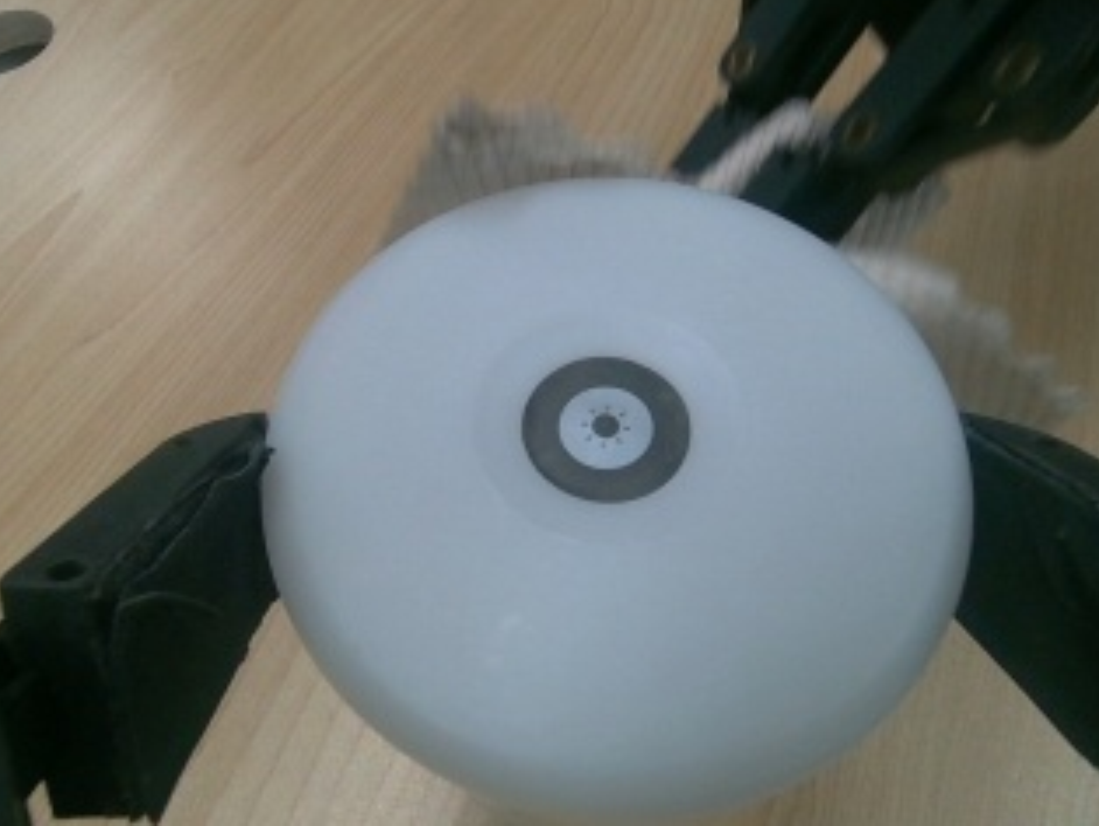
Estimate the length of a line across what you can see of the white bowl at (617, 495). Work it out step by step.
Actual span ≈ 7.2 cm
Edges: (267, 500), (967, 500)
Span in pixels = 967 - 267 = 700 px
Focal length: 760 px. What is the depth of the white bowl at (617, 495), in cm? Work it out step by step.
Distance = focal length × actual span / span in pixels = 760 × 7.2 / 700 = 7.8 cm
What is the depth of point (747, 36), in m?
0.14
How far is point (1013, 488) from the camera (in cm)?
7.5
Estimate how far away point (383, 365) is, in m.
0.08
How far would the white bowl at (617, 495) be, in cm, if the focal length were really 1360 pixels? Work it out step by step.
Distance = focal length × actual span / span in pixels = 1360 × 7.2 / 700 = 14.0 cm
